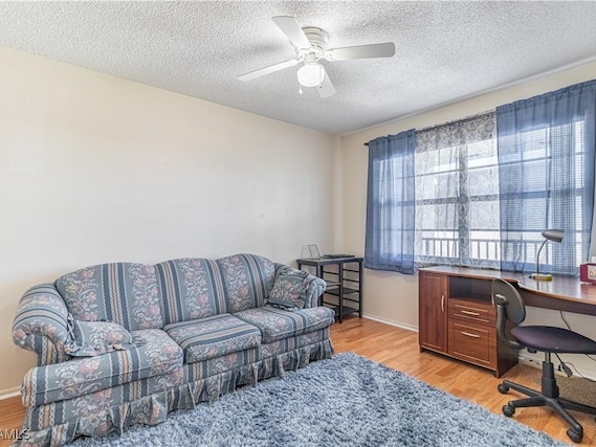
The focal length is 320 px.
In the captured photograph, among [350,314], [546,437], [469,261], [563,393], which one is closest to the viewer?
[546,437]

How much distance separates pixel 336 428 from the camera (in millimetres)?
1989

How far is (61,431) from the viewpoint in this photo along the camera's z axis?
1.78m

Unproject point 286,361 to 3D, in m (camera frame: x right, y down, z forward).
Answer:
(-0.10, 1.19, 2.74)

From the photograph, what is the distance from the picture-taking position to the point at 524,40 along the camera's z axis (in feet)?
7.66

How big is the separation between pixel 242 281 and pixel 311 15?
237cm

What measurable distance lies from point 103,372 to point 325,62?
9.10ft

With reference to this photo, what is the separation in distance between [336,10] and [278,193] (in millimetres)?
2384

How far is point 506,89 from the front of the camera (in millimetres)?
3141

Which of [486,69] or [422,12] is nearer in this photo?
[422,12]

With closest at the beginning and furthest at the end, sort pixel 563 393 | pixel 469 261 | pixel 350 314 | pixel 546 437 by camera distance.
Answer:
pixel 546 437
pixel 563 393
pixel 469 261
pixel 350 314

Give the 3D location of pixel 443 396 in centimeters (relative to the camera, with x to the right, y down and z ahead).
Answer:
(107, 127, 235)

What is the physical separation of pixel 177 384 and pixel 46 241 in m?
1.61

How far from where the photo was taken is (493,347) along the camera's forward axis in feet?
8.95

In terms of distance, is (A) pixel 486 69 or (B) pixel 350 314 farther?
(B) pixel 350 314

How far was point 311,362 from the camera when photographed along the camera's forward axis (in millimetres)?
2950

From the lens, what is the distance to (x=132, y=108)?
3004 millimetres

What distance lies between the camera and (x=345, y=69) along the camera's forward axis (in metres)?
2.78

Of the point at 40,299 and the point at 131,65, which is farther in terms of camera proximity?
the point at 131,65

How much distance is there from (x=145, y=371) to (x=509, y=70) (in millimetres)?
3699

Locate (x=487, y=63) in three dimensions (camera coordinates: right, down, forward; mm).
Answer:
(1570, -1328, 2657)

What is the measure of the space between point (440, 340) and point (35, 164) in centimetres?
391

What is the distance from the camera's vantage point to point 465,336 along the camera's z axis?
2.93 metres
